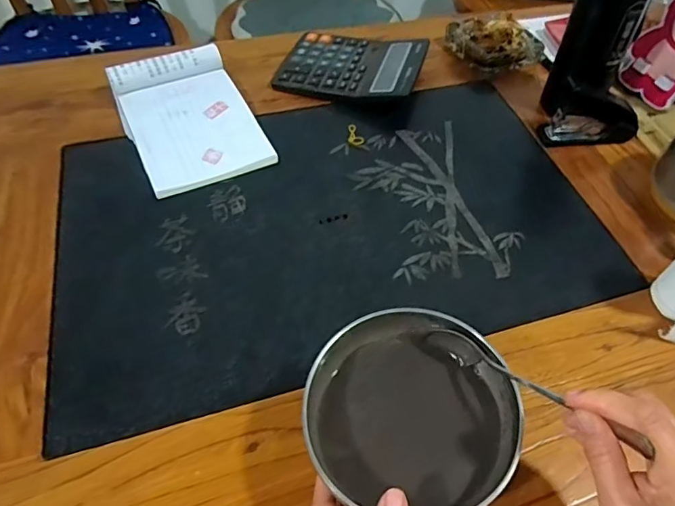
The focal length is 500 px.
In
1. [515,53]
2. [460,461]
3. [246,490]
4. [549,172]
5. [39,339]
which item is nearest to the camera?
[460,461]

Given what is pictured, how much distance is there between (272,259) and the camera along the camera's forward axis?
560 millimetres

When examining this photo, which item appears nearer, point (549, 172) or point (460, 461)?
point (460, 461)

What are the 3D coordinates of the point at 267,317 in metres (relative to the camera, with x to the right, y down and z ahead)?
(-0.070, 0.065, 0.514)

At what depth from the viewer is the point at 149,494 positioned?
1.337 feet

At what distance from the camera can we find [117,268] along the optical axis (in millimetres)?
550

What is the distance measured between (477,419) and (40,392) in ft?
1.236

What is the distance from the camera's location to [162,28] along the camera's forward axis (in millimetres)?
1277

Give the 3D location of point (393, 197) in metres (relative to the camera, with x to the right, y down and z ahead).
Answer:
(0.070, -0.070, 0.618)

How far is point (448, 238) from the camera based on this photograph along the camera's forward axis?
572 millimetres

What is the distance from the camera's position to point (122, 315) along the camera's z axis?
51.2 cm

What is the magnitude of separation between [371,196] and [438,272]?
0.140m

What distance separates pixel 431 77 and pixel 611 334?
489 mm

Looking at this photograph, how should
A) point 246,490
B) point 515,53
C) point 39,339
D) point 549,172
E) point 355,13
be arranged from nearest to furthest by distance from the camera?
point 246,490 < point 39,339 < point 549,172 < point 515,53 < point 355,13

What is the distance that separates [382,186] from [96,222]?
0.334 meters

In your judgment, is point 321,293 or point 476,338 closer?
point 476,338

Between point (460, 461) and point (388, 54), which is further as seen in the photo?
point (388, 54)

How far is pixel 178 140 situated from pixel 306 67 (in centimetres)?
22.1

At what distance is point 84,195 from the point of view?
61.1 centimetres

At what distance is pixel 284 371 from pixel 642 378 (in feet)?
1.106

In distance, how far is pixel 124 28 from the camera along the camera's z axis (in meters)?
1.269

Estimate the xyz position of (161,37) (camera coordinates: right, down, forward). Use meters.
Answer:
(-0.426, -0.526, 1.260)

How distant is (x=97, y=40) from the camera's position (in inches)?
49.02
